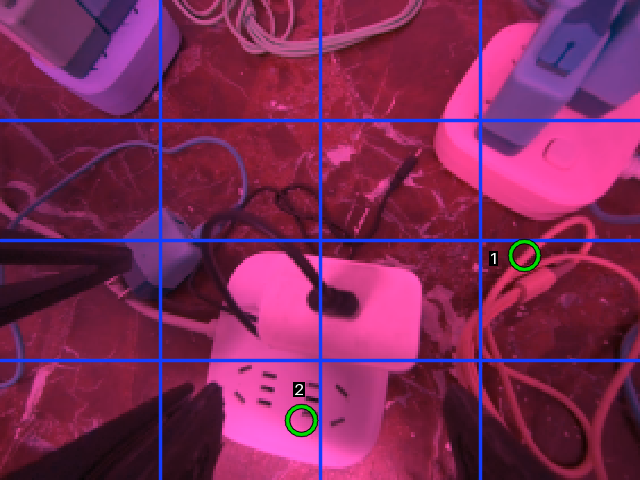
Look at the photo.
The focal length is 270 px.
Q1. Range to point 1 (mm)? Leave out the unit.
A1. 153

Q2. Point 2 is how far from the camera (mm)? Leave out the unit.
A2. 139

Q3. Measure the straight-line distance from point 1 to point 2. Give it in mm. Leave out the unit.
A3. 151

